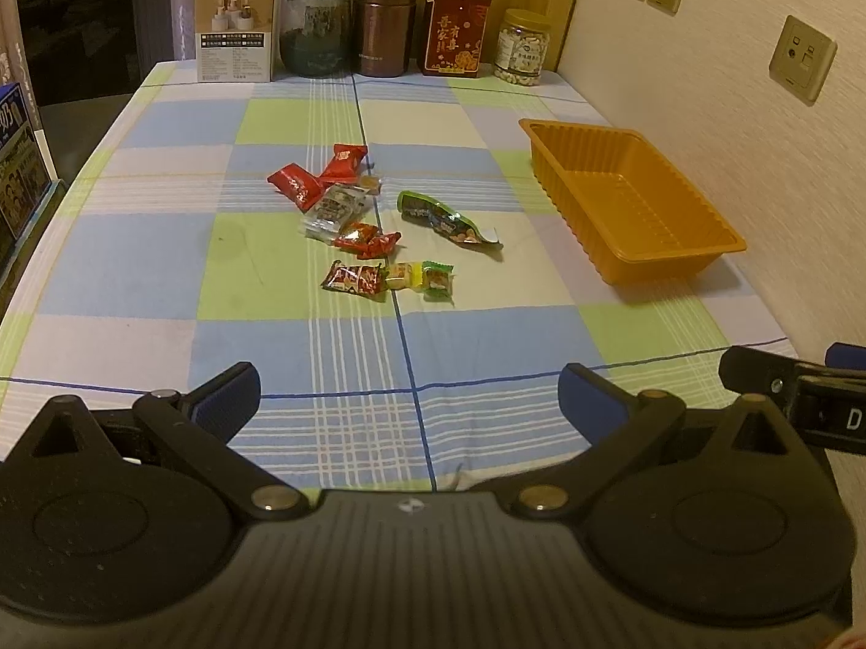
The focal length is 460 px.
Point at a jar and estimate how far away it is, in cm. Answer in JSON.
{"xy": [525, 32], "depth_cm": 76.6}
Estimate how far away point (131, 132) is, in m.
0.559
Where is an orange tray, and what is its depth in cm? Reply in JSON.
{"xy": [638, 217], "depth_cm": 55.1}
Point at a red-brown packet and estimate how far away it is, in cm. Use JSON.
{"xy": [294, 181], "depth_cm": 47.6}
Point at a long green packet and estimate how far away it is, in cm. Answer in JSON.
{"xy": [416, 206], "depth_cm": 46.5}
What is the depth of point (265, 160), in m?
0.542
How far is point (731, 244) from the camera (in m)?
0.442
